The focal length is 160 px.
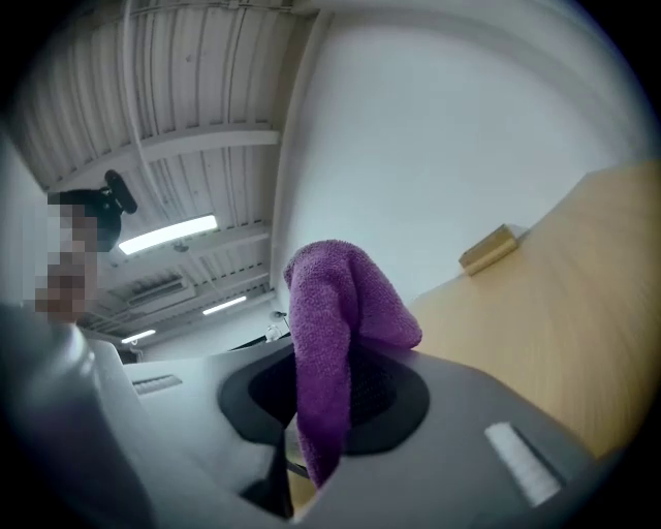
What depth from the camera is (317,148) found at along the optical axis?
110.3 cm

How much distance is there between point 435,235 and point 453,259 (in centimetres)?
14.8

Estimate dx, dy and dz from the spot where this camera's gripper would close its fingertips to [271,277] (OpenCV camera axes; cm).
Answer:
(-134.3, 39.6, 343.5)

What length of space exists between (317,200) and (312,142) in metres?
0.51

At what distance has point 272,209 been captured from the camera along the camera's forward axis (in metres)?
2.10

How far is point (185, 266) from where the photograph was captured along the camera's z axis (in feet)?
7.51

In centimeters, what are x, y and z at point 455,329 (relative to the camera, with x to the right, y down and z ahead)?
(32.2, 17.9, 31.0)

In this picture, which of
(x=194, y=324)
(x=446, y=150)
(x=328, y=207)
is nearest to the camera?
(x=446, y=150)

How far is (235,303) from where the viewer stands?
12.527 ft

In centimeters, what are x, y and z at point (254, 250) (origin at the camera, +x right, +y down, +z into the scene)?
(-155.9, -16.5, 311.8)

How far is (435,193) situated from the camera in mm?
599

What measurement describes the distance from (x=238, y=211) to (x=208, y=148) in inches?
46.59

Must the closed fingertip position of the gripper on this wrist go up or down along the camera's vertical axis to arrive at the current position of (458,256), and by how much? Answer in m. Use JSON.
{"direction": "up", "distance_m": 0.060}

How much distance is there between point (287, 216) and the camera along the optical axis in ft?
6.52

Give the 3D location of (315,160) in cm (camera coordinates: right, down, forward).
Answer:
(-10.8, -81.6, 118.0)

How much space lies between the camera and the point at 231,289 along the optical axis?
3.63 m

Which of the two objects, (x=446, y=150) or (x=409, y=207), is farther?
(x=409, y=207)

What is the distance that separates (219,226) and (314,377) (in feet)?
8.90

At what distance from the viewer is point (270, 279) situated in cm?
376.4

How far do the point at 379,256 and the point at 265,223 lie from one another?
222.0cm

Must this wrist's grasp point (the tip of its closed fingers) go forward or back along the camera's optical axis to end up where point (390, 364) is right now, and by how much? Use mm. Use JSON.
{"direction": "back", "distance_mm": 39}

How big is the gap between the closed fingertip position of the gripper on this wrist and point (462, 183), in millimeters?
768

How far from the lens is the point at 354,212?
1055 millimetres

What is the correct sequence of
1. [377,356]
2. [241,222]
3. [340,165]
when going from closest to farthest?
[377,356] < [340,165] < [241,222]

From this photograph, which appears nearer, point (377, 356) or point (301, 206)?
point (377, 356)

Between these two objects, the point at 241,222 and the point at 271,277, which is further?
the point at 271,277

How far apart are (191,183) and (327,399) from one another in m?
2.21
